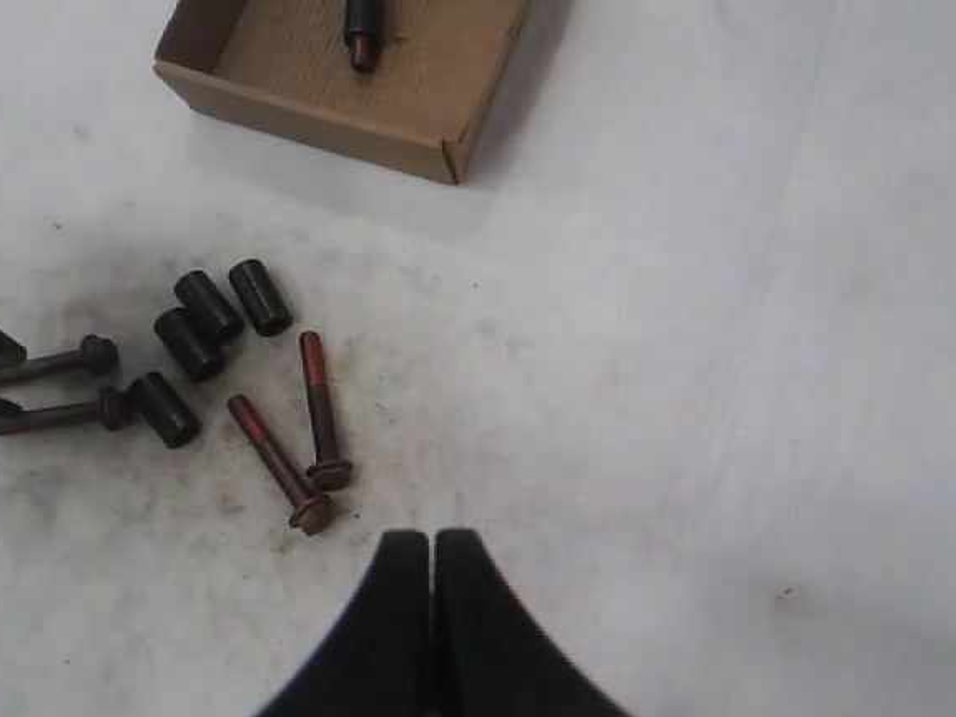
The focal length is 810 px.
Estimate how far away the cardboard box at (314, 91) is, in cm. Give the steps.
Physical size: about 15.7 cm
Endpoints: (175, 91), (492, 91)
Apparent size = 492 - 175 = 317 px
Depth = focal length * physical size / apparent size = 810 * 15.7 / 317 = 40.1 cm
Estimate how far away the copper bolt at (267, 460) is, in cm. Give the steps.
Physical size: about 6.6 cm
Endpoints: (234, 419), (323, 529)
Apparent size = sqrt((323 - 234)^2 + (529 - 419)^2) = 141 px
Depth = focal length * physical size / apparent size = 810 * 6.6 / 141 = 37.9 cm
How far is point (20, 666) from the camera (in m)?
0.363
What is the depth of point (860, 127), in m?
0.367
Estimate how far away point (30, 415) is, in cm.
38.5
